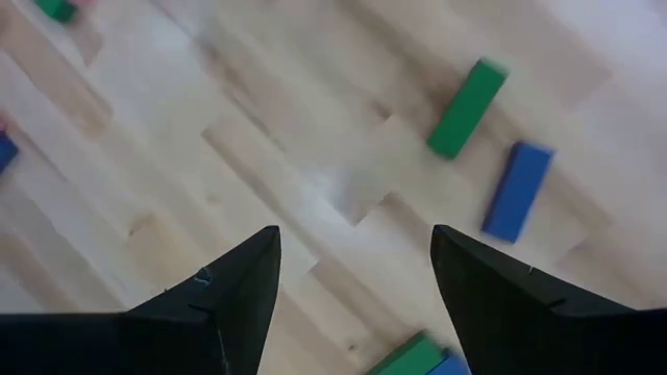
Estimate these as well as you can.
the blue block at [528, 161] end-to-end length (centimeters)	7.2
